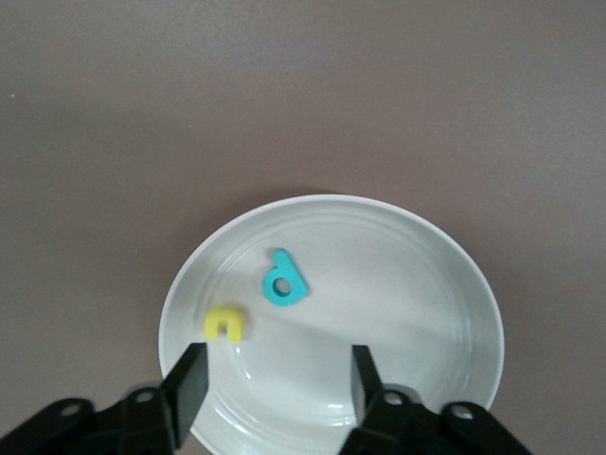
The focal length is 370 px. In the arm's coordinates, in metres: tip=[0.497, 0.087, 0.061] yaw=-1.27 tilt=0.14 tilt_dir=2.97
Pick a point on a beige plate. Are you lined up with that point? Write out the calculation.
Beige plate: at (398, 284)
Where the gripper would land: (292, 305)
Offset right in the picture ~ 0.063 m
Offset up in the picture ~ 0.013 m
Picture right, in the arm's axes = (cos(yaw), sin(yaw)) = (cos(-1.27), sin(-1.27)) = (0.296, -0.955)
Picture up, in the arm's axes = (-sin(yaw), cos(yaw)) = (0.955, 0.296)
Move = offset right * picture right + offset up * picture up = 0.063 * (0.296, -0.955) + 0.013 * (0.955, 0.296) = (0.031, -0.056) m
Goal = tip + move = (0.497, 0.087) + (0.031, -0.056) = (0.528, 0.031) m
Distance to move = sqrt(0.031**2 + (-0.056)**2) = 0.064 m
Lined up (within 0.02 m)? 0.064 >= 0.02, so no
